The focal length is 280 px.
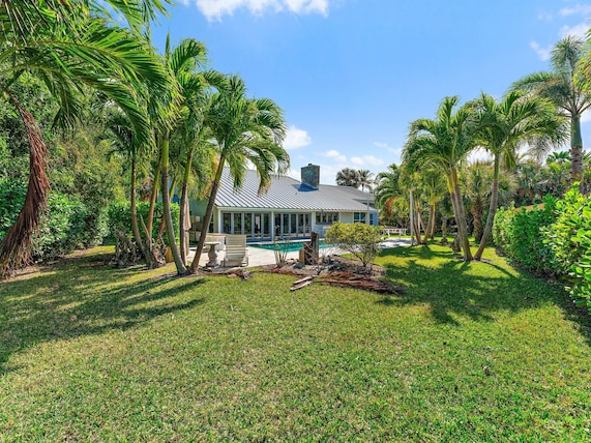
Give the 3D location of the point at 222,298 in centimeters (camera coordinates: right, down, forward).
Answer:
(-187, 194, 689)

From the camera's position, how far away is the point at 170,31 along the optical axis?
302 inches

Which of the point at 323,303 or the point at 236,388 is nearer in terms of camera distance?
the point at 236,388

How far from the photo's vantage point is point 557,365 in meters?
4.02

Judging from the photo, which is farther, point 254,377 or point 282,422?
point 254,377

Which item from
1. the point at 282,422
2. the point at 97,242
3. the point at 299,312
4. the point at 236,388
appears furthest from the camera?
the point at 97,242

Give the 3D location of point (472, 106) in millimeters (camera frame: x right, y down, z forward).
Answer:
(7895, -5171, 12753)

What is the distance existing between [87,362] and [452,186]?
14.7 m

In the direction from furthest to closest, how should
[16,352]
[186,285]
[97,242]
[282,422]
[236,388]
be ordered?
[97,242]
[186,285]
[16,352]
[236,388]
[282,422]

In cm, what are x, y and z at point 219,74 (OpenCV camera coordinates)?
(-241, -467, 864)

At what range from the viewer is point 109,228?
47.3 feet

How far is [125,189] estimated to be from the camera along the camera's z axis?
17.6 metres

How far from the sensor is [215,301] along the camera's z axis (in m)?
6.64

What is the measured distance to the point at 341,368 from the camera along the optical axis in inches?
151

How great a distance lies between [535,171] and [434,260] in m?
30.0

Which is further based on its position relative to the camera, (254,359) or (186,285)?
(186,285)

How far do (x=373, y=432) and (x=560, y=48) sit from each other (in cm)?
1991

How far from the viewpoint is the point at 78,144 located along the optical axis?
13.4 meters

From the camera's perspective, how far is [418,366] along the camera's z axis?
3931mm

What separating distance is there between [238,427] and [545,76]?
1936 cm

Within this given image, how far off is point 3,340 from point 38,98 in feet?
33.4

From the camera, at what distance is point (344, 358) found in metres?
4.09

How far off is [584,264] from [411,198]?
16468mm
